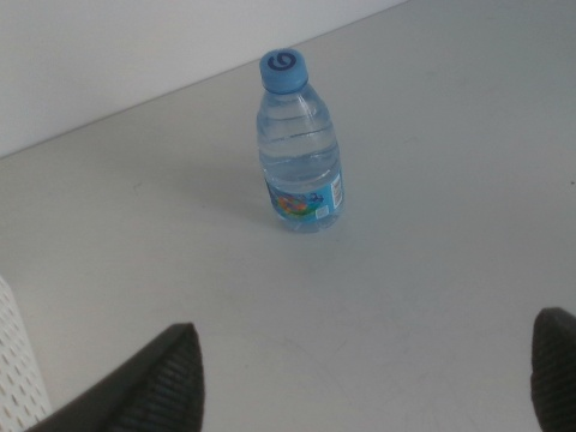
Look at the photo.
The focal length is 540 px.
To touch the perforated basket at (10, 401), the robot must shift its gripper 22.3 cm left, 16.3 cm down and 18.2 cm forward.
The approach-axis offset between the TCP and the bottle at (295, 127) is 29.5 cm.
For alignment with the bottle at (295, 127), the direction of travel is left.
